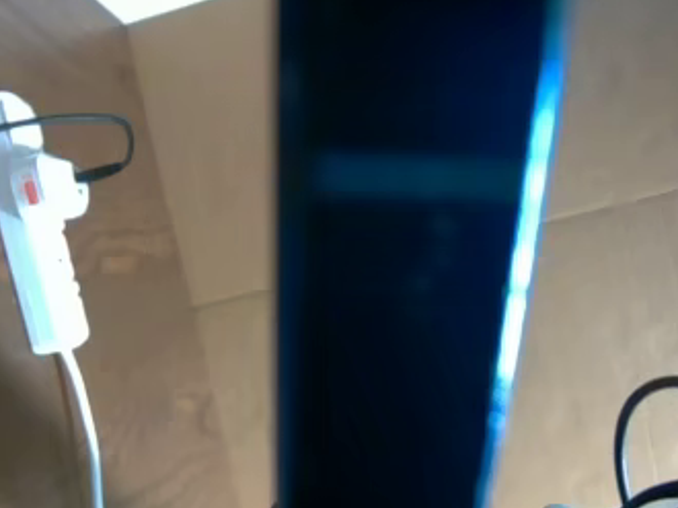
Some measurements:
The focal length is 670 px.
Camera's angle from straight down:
87°
